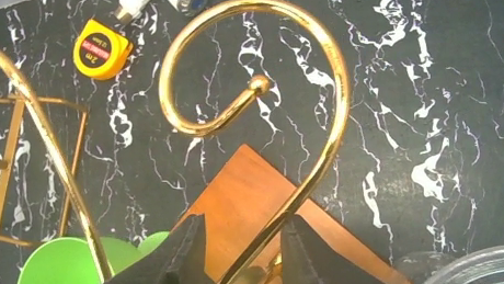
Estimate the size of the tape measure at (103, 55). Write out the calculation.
Actual size: about 6.1 cm
Opposite edges: (76, 39), (122, 66)
Apparent size = sqrt((122 - 76)^2 + (66 - 39)^2) = 53 px
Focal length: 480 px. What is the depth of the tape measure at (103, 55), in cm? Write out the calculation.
Distance = focal length * actual size / apparent size = 480 * 6.1 / 53 = 55.2 cm
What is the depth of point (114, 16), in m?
0.54
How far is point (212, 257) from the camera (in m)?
0.46
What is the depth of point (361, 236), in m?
0.44
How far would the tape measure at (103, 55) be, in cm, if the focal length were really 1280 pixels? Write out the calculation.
Distance = focal length * actual size / apparent size = 1280 * 6.1 / 53 = 147.3 cm
